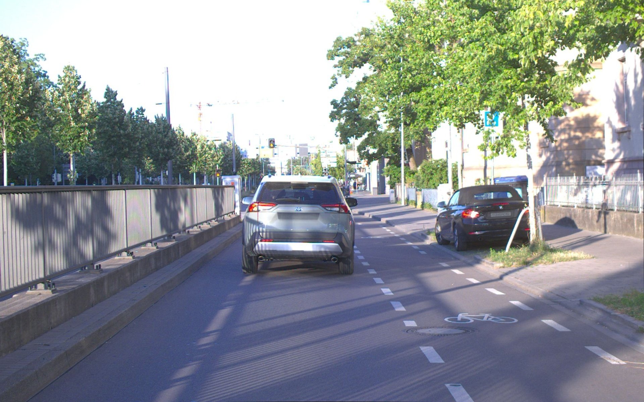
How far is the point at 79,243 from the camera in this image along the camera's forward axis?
12.3 meters

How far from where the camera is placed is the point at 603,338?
11.3 metres

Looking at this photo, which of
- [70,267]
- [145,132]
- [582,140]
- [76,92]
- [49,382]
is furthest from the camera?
[145,132]

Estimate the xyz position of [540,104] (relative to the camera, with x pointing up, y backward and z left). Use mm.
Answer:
(1799, -22503, -4313)

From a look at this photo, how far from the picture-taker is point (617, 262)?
754 inches

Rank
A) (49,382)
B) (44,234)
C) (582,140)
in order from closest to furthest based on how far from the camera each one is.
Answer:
(49,382) < (44,234) < (582,140)

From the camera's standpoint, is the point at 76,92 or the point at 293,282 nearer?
the point at 293,282

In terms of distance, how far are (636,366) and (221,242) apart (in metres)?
16.7

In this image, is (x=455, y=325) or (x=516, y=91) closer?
(x=455, y=325)

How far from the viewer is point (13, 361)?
860 cm

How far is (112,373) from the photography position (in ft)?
29.7

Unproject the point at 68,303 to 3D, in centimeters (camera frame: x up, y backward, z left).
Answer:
(-99, -1080, 236)

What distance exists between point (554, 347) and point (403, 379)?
2.29 m

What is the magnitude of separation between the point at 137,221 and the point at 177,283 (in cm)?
107

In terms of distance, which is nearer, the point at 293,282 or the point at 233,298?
the point at 233,298

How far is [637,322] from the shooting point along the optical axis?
38.0 feet

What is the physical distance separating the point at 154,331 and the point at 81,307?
78cm

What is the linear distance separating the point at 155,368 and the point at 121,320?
2.14 metres

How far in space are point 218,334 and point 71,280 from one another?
215 cm

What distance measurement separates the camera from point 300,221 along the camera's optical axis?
1795cm

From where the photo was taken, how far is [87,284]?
39.2 ft

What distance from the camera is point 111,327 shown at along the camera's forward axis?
10817mm

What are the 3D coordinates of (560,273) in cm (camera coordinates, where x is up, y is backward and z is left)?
(-120, -1812, -379)
